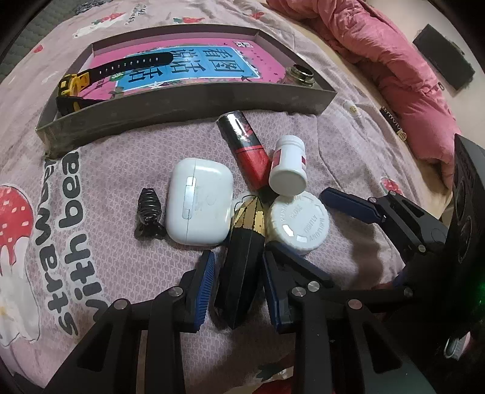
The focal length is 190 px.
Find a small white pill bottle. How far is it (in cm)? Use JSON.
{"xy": [288, 167], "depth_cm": 11.7}
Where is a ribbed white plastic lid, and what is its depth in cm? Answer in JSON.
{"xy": [299, 222], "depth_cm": 12.8}
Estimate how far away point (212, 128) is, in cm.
14.3
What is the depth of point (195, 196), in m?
0.114
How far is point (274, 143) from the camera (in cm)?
15.4
